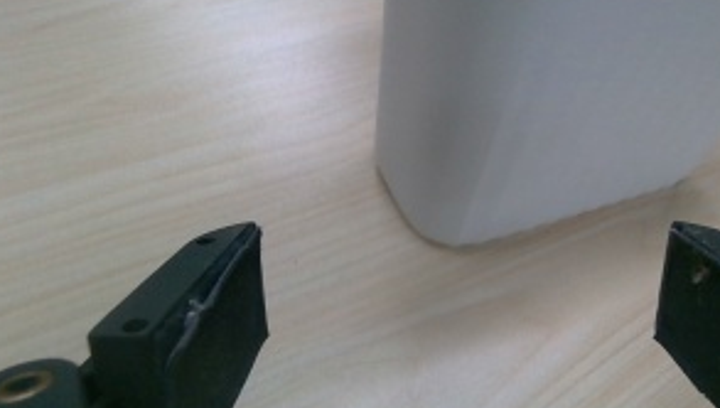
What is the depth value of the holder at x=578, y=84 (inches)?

Estimated at 5.8 in.

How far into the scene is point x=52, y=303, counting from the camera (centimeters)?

18.2 cm or so.

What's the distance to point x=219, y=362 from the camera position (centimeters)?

Depth: 7.9 cm.

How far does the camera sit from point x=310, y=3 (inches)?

About 12.3 in.

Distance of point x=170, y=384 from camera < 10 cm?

yes

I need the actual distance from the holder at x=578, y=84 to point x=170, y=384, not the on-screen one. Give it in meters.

About 0.129 m.

